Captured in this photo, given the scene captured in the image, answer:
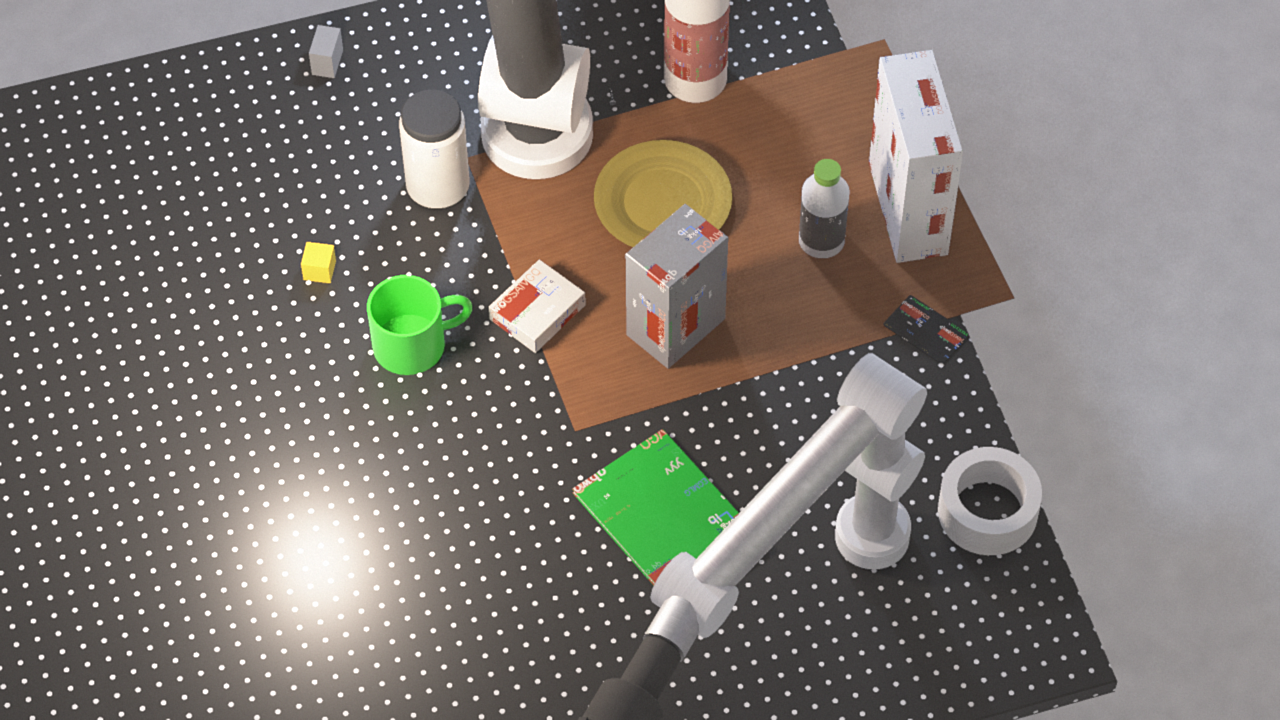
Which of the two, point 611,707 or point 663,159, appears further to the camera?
point 663,159

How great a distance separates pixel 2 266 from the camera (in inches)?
142.05

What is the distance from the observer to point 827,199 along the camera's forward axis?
352.2 centimetres

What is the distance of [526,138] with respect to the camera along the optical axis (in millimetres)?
3649

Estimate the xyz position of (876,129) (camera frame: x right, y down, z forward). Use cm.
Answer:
(27.5, -26.9, 360.1)

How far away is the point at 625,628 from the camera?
335.2 cm

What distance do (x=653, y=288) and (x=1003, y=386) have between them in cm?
116.3

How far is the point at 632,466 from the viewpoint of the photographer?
11.321ft

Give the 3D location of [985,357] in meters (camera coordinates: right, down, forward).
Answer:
(0.501, -0.004, 4.483)

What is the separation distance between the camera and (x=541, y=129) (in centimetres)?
363.2

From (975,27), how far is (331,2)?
3.301ft

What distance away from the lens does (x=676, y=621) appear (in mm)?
3150

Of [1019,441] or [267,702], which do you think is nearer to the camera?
[267,702]

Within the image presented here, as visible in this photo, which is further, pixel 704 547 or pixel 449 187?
pixel 449 187

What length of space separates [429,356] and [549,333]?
0.141 m

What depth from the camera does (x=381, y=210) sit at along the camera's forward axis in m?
3.650

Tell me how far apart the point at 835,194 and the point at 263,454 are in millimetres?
711
